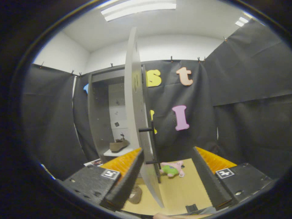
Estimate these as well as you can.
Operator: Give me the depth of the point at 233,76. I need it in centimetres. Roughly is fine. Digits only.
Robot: 53
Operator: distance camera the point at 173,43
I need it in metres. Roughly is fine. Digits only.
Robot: 1.18
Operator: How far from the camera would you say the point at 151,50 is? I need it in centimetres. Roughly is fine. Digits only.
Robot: 121
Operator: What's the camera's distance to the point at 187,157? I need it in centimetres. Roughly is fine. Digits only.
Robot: 102
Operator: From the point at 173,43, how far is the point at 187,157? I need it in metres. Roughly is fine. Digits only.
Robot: 1.95
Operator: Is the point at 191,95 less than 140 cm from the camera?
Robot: Yes.
